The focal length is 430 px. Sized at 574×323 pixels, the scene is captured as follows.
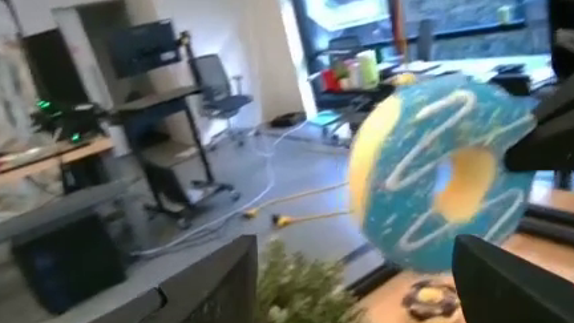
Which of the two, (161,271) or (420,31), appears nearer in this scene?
(161,271)

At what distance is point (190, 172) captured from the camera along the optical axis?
13.905 ft

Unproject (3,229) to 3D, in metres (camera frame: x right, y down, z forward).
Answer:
(-1.711, 0.414, 2.712)

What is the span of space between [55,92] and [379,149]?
404.3 centimetres

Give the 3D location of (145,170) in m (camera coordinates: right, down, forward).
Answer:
(-1.133, 0.080, 3.570)

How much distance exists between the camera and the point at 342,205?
320.5 cm

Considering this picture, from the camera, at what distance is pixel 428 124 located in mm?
162

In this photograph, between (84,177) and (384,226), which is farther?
(84,177)

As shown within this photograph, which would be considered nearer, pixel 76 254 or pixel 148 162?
pixel 76 254

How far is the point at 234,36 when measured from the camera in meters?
5.465

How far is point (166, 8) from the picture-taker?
5012mm

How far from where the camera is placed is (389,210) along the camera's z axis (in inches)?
6.34

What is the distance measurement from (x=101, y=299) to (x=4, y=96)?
239.3cm

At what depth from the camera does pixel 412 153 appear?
160 mm

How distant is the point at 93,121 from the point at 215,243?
4.266 feet

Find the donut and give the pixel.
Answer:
(444,176)

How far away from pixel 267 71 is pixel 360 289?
5240 millimetres

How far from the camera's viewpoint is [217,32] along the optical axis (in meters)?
5.354
